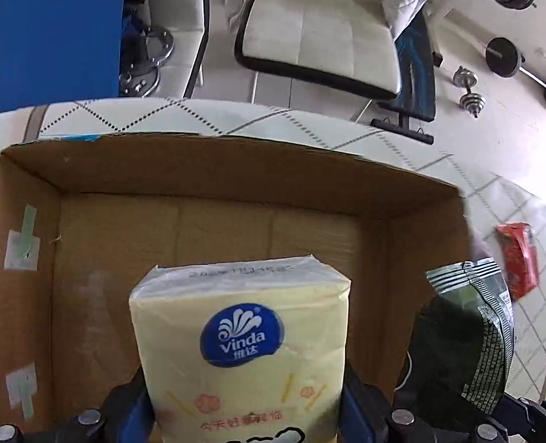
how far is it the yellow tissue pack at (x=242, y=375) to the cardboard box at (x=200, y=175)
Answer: 159 millimetres.
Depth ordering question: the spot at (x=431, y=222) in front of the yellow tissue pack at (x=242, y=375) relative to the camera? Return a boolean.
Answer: False
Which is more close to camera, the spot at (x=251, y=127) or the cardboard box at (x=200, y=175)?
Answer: The cardboard box at (x=200, y=175).
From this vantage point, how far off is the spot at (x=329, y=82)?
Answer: 713 millimetres.
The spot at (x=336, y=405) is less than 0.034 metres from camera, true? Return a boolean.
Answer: False
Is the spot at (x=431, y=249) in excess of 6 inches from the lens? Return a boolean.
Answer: True
